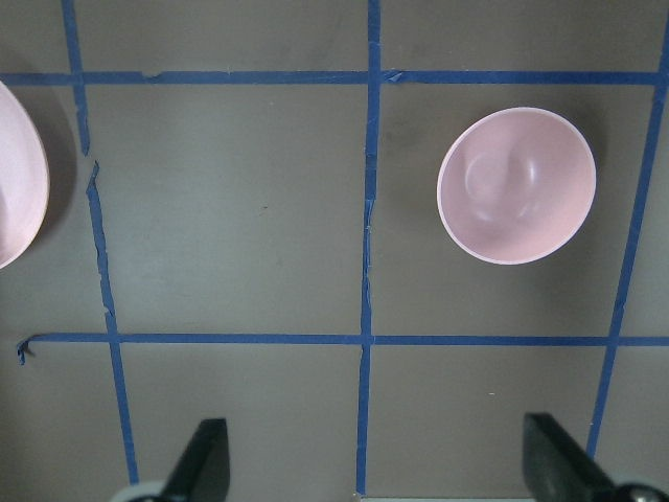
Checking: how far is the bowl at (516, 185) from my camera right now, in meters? Around 0.412 meters.
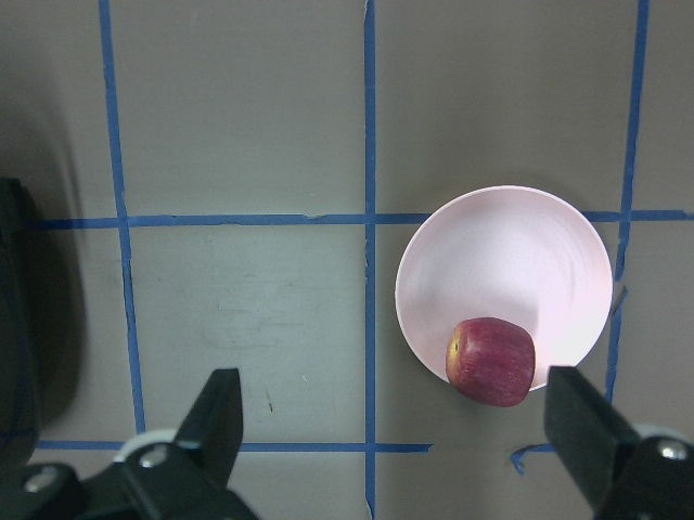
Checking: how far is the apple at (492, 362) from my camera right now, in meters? Around 0.423 meters.
